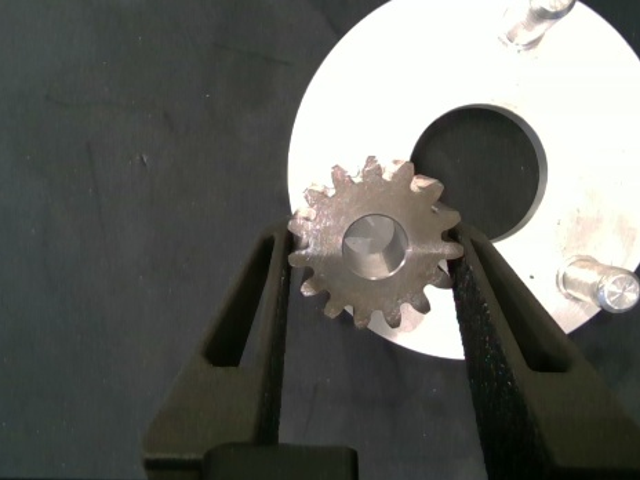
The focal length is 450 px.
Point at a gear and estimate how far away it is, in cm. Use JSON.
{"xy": [388, 255], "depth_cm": 11.2}
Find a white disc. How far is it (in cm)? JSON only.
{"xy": [421, 62], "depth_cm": 15.5}
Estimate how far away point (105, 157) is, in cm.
16.7
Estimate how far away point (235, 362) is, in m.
0.09
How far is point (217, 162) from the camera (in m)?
0.17
